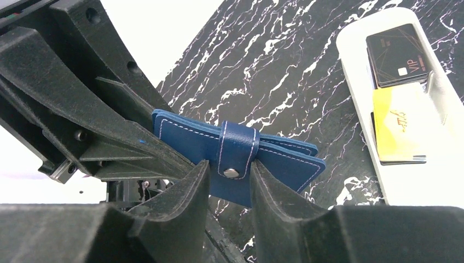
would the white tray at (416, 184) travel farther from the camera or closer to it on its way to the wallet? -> closer
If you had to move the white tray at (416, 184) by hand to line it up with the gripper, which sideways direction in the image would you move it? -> left
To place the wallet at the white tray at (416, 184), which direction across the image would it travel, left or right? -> right
